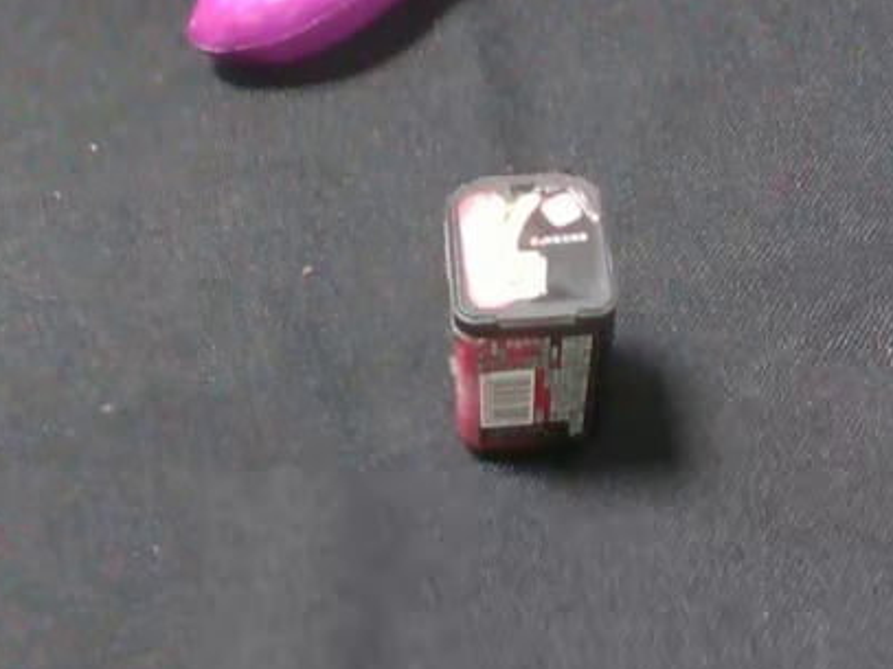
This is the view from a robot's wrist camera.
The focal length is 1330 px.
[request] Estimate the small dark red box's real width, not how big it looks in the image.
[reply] 4.2 centimeters
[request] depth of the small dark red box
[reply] 33.5 centimeters
